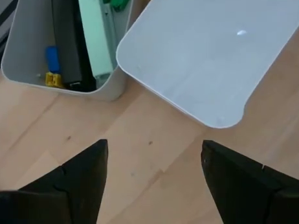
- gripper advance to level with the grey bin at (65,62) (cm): 18
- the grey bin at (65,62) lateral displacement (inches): left 4
